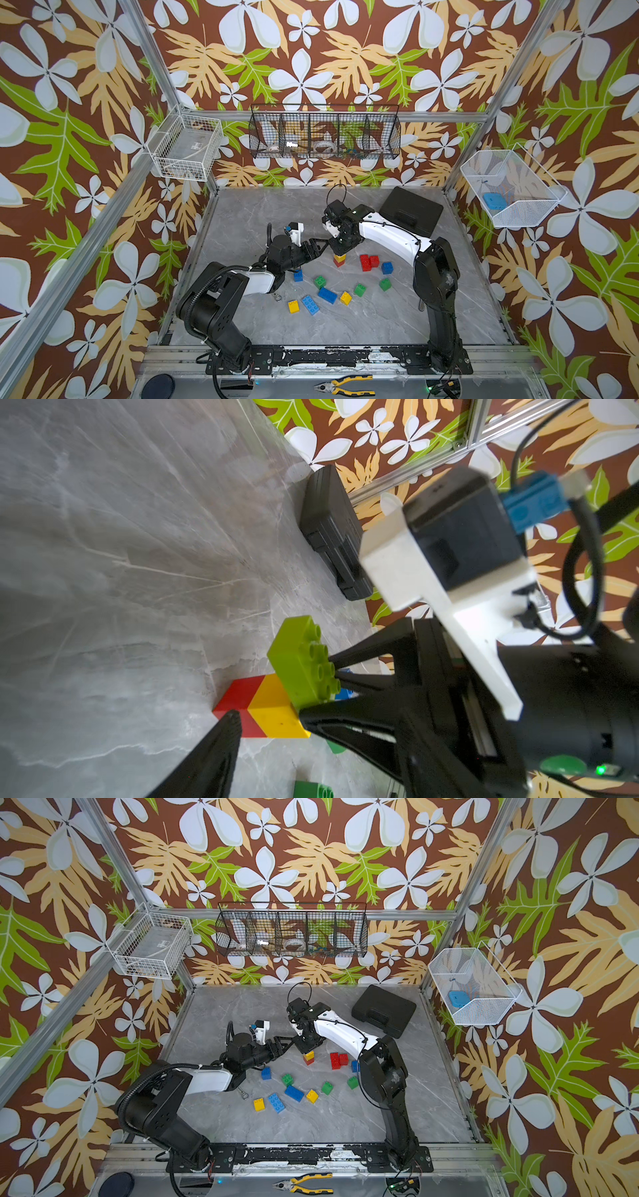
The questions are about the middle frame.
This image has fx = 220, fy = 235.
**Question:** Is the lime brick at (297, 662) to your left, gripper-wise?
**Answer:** yes

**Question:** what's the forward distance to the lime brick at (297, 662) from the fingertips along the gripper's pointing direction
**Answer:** The lime brick at (297, 662) is 3.2cm ahead.

